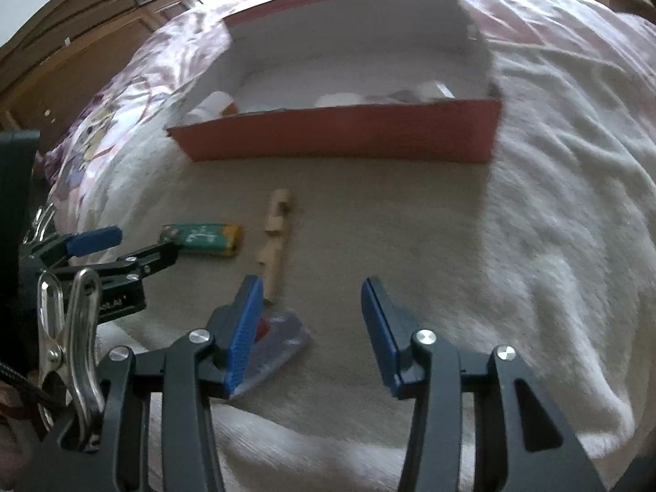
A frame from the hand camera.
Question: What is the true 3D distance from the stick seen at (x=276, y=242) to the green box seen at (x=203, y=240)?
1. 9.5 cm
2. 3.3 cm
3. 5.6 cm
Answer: 3. 5.6 cm

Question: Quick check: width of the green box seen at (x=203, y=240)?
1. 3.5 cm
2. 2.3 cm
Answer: 2. 2.3 cm

